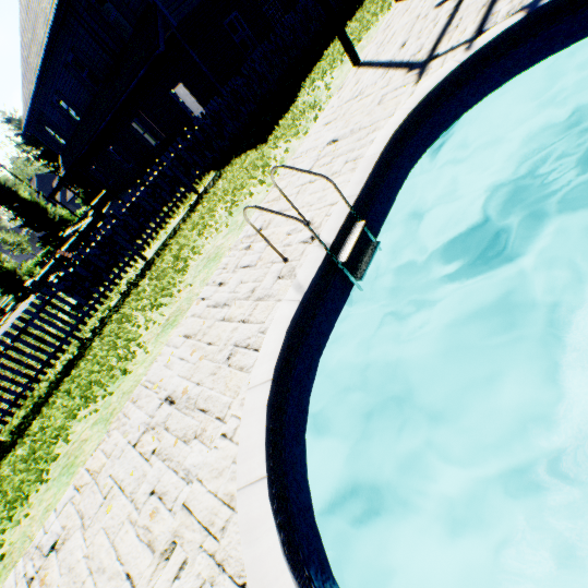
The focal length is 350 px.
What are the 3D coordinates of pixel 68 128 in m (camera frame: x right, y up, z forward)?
(-14.81, 10.87, 24.49)

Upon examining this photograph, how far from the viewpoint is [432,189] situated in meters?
5.74

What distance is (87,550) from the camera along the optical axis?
3.69 meters

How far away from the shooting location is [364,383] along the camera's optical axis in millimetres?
4751

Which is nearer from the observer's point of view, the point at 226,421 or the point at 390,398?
the point at 226,421

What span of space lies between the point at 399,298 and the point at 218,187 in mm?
6542

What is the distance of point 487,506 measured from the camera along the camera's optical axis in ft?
12.2

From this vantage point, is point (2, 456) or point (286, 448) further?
point (2, 456)

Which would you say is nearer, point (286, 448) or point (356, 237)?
point (286, 448)

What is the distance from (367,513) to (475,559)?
1204 mm

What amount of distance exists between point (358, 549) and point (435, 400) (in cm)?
236

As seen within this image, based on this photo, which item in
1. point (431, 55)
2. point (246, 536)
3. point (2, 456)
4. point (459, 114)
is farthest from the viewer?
point (2, 456)

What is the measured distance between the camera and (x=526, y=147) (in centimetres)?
581

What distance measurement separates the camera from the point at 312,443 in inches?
143

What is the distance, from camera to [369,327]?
482 cm

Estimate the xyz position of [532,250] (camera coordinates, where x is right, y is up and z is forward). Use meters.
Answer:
(3.75, 0.68, 5.30)

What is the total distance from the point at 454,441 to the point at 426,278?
2631 millimetres

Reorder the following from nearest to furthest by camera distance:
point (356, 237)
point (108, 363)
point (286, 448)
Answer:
point (286, 448) < point (356, 237) < point (108, 363)

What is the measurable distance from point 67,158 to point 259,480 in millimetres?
31198

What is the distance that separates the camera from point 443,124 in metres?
5.42

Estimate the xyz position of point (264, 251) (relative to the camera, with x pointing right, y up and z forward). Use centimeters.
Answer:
(-44, 64, 540)

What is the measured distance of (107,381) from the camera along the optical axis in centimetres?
634

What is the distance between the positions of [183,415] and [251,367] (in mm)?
1057
